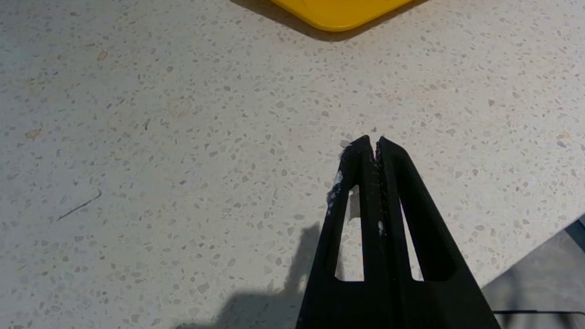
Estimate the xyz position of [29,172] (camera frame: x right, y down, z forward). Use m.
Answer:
(-0.145, 0.005, 0.250)

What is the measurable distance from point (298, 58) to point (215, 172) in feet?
0.291

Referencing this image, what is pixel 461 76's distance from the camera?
25.3cm

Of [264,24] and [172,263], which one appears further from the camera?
[264,24]

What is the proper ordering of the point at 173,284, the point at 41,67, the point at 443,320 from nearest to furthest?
the point at 443,320, the point at 173,284, the point at 41,67

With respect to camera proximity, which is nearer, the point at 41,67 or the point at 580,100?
the point at 580,100

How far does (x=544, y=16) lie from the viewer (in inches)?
10.52

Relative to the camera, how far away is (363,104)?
250mm

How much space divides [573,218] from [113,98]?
271mm

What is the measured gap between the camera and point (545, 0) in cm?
27.2

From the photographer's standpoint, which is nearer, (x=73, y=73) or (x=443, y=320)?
(x=443, y=320)

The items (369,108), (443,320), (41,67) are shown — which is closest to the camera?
(443,320)

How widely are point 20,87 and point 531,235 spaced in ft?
1.011

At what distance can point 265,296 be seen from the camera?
0.212 m

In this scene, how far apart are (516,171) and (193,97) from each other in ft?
0.633

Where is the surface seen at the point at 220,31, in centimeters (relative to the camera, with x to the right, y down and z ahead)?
(-4.5, -8.5, 28.0)

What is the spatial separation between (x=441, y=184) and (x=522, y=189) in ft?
0.148

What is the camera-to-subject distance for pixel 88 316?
21.7 centimetres

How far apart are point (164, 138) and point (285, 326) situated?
0.126 metres

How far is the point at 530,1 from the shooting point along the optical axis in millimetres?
273

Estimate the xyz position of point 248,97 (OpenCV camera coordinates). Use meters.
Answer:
(-0.025, -0.040, 0.259)

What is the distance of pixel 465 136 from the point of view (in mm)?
236

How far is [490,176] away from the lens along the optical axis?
22.6 cm
